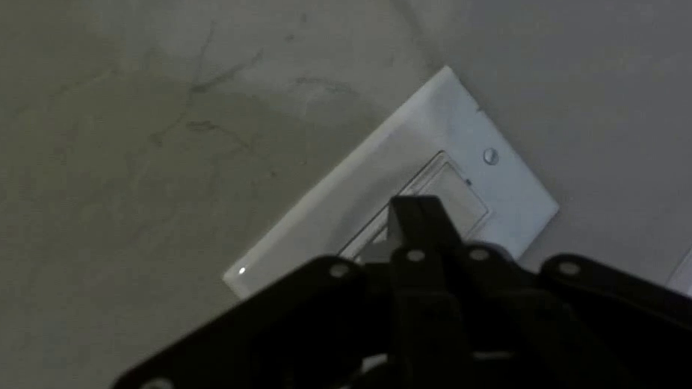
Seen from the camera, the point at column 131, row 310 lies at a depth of 18.2 cm.
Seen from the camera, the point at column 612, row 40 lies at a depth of 26.6 cm.
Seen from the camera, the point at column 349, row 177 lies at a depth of 21.0 cm.
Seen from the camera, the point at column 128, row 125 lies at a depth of 18.3 cm.
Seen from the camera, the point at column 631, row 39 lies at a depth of 27.1 cm.
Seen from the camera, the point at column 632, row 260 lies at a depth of 26.8 cm.
